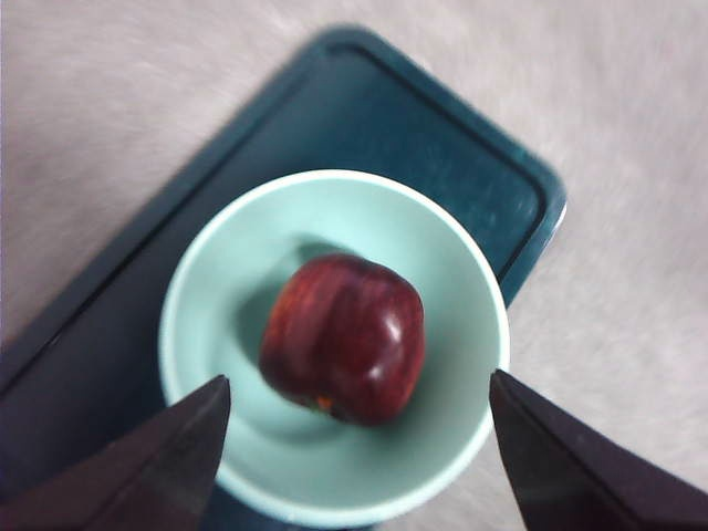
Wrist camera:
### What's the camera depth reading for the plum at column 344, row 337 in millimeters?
186 millimetres

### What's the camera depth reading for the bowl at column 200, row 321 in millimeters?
193 millimetres

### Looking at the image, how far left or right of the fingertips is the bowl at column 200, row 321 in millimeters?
left by 63 millimetres

